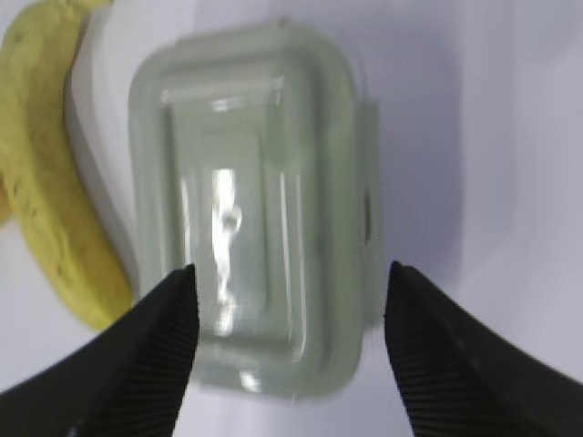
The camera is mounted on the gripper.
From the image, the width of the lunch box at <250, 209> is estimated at 0.112 m.
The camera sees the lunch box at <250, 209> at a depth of 0.176 m.
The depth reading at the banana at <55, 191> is 0.256 m.
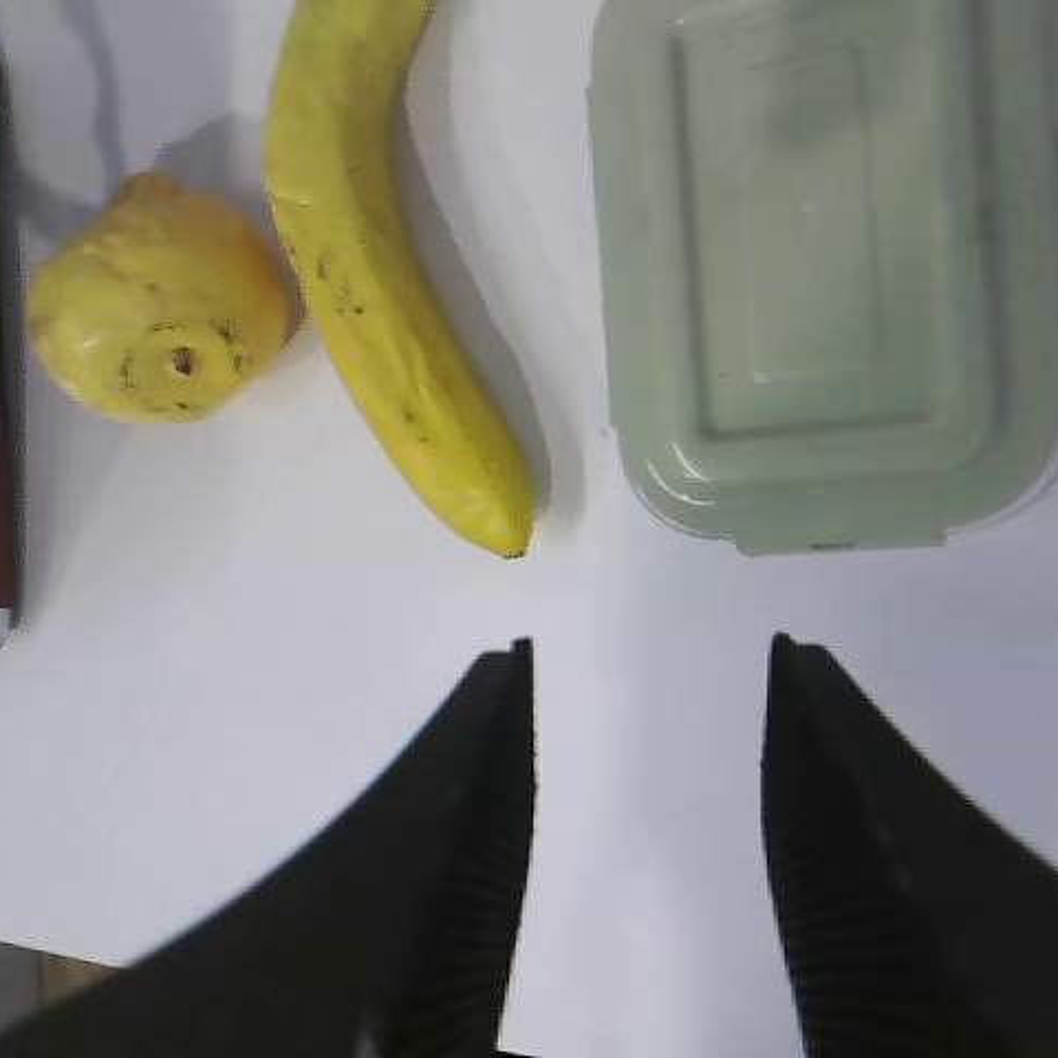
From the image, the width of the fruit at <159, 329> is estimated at 0.074 m.
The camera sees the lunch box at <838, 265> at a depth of 0.237 m.
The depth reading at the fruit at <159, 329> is 0.319 m.
